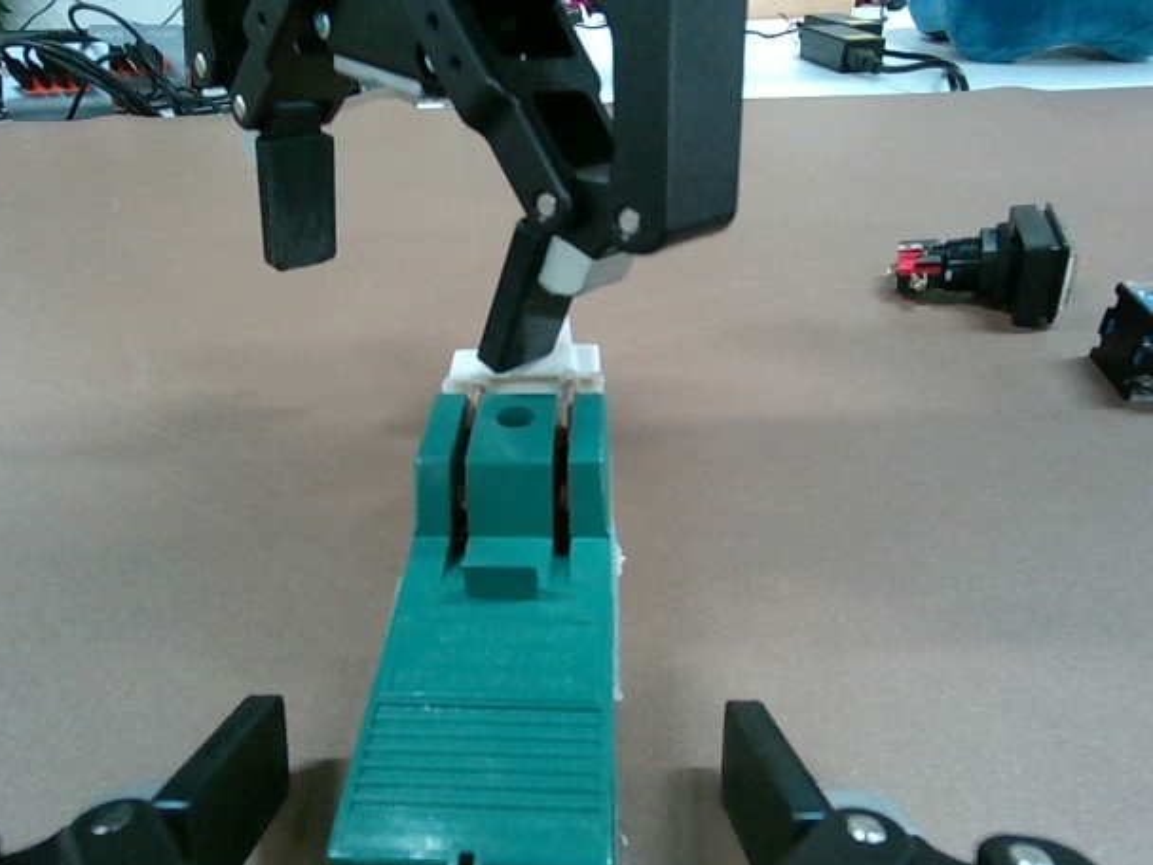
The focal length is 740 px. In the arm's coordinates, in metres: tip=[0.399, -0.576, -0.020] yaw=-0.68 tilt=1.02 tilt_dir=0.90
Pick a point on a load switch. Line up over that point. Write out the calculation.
Load switch: pixel (499, 704)
Going straight down, the gripper lands at: (505, 741)
Gap right in the image ≈ 0.003 m
Gap up in the image ≈ -0.020 m, after correcting for the viewing angle (in raw pixels, the point is above the landing spot)
Image right, in the arm's axes = (cos(yaw), sin(yaw)) = (cos(-0.68), sin(-0.68)) = (0.778, -0.629)
Image up, in the arm's axes = (-sin(yaw), cos(yaw)) = (0.629, 0.778)
Move = gap right × image right + gap up × image up = 0.003 × (0.778, -0.629) + (-0.020) × (0.629, 0.778) = (-0.010, -0.017) m
Goal = tip + move = (0.399, -0.576) + (-0.010, -0.017) = (0.389, -0.593) m
Length of the move = √((-0.010)² + (-0.017)²) = 0.01972 m
Already lined up (within 0.02 m)? 0.01972 < 0.02, so yes
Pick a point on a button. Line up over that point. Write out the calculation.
Button: pixel (992, 262)
Going straight down, the gripper lands at: (505, 741)
Gap right in the image ≈ 0.192 m
Gap up in the image ≈ 0.191 m
Image right, in the arm's axes = (cos(yaw), sin(yaw)) = (cos(-0.68), sin(-0.68)) = (0.778, -0.629)
Image up, in the arm's axes = (-sin(yaw), cos(yaw)) = (0.629, 0.778)
Move = gap right × image right + gap up × image up = 0.192 × (0.778, -0.629) + 0.191 × (0.629, 0.778) = (0.270, 0.028) m
Goal = tip + move = (0.399, -0.576) + (0.270, 0.028) = (0.669, -0.548) m
Length of the move = √(0.270² + 0.028²) = 0.271 m
Already lined up (within 0.02 m)? 0.271 ≥ 0.02, so no
